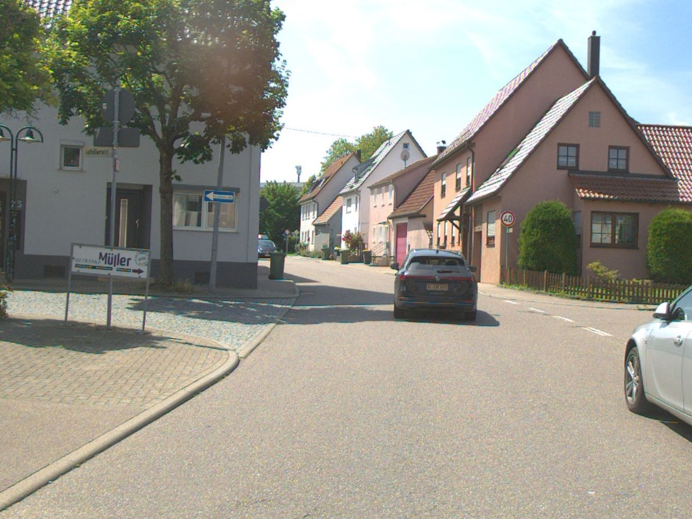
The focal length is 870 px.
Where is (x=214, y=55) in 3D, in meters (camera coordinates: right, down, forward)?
(-3.34, -4.92, 22.09)

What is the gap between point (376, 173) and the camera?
236 ft

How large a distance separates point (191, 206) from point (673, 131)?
21.0m

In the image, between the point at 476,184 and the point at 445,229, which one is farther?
the point at 445,229

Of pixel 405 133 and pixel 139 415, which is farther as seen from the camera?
pixel 405 133

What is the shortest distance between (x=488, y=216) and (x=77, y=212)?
59.8 ft

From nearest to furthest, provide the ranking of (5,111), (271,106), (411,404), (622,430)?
(622,430), (411,404), (5,111), (271,106)

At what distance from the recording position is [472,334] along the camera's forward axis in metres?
15.5

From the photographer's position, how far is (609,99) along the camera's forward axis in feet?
114

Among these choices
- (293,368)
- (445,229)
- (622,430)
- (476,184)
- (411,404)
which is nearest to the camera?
(622,430)

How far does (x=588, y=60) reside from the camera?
40171 mm

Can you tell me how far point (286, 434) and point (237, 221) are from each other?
61.6 feet

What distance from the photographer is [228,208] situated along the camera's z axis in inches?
1022

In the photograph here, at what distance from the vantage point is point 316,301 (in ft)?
78.3

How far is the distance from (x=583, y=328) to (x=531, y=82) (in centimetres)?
2377

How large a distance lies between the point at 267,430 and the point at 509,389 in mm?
3254

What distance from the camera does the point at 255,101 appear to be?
21.3 metres

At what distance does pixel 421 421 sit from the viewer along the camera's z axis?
791 cm

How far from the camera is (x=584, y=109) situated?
34.7 meters

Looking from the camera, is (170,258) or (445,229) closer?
(170,258)

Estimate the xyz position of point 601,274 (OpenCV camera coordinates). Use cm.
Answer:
(885, 50, 2975)

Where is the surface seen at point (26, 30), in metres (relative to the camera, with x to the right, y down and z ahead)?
(-5.51, -3.77, 15.20)

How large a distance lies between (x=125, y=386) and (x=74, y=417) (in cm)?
169
